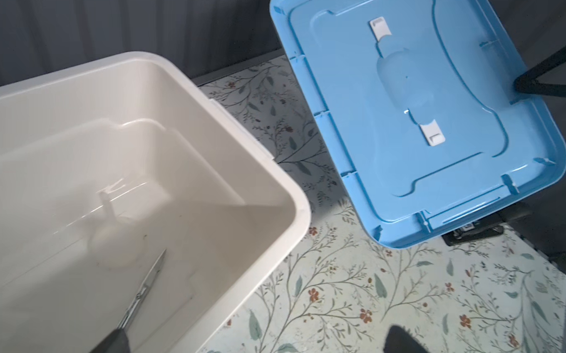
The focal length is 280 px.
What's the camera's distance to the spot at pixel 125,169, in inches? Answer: 13.1 in
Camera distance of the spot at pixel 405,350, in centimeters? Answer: 8.5 cm
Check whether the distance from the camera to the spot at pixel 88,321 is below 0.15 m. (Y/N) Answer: N
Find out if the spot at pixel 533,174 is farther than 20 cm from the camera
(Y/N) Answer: Y
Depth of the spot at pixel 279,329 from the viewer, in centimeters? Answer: 33.5 cm
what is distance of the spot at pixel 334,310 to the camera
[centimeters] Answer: 37.3 cm
